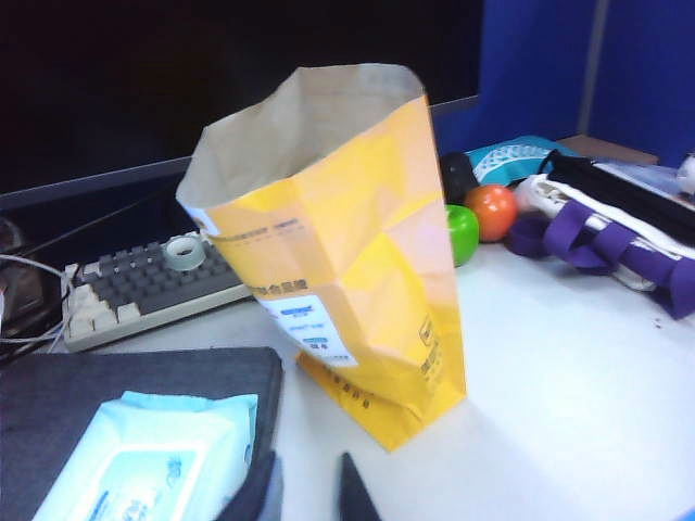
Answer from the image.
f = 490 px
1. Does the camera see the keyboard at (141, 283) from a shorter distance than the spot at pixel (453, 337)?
no
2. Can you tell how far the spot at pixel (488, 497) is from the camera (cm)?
approximately 36.3 cm
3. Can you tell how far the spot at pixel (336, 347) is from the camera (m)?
approximately 0.345 m
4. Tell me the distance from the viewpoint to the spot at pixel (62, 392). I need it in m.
approximately 0.461 m
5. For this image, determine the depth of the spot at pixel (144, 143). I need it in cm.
approximately 50.9 cm
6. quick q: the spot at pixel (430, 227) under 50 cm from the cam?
yes
